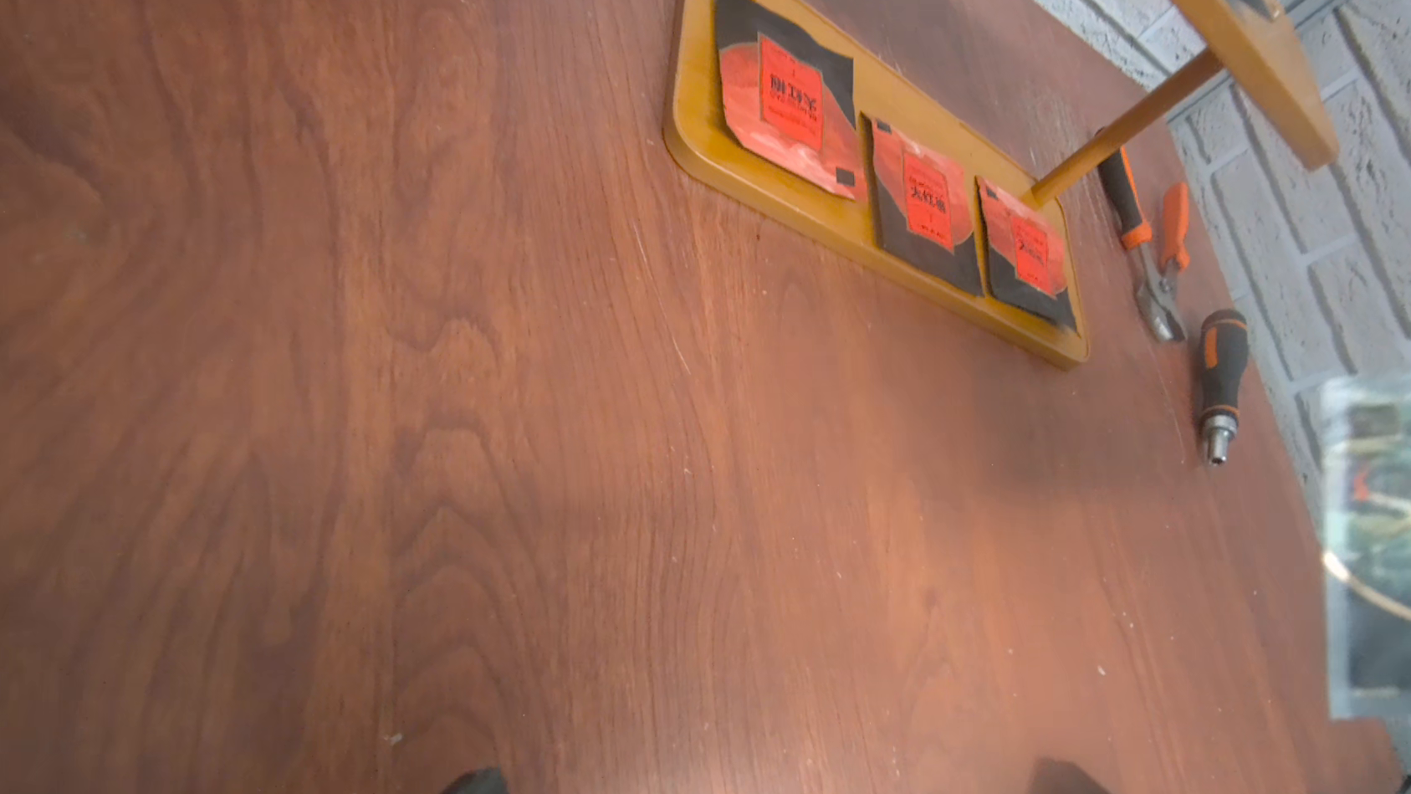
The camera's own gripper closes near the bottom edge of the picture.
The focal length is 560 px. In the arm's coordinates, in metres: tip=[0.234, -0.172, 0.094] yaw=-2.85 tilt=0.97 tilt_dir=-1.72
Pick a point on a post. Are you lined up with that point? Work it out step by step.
Post: at (1189, 78)
Going straight down, the gripper lands at: (611, 752)
Offset right in the picture: about 0.259 m
Offset up in the picture: about 0.319 m
Picture right, in the arm's axes = (cos(yaw), sin(yaw)) = (cos(-2.85), sin(-2.85)) = (-0.958, -0.287)
Picture up, in the arm's axes = (-sin(yaw), cos(yaw)) = (0.287, -0.958)
Move = offset right * picture right + offset up * picture up = 0.259 * (-0.958, -0.287) + 0.319 * (0.287, -0.958) = (-0.157, -0.380) m
Target = tip + move = (0.234, -0.172) + (-0.157, -0.380) = (0.077, -0.552) m
Distance to move = sqrt((-0.157)^2 + (-0.380)^2) = 0.411 m
Lined up (within 0.02 m)? 0.411 >= 0.02, so no
